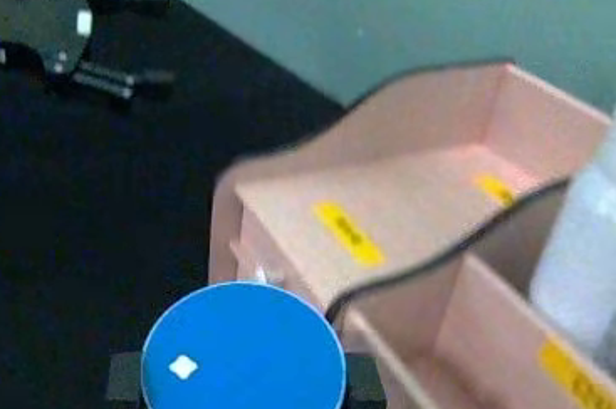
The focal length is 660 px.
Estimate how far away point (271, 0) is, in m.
0.722
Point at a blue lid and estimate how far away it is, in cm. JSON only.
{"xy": [244, 366], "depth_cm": 15.0}
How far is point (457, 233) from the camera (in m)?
0.333
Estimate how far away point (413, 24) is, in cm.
54.7
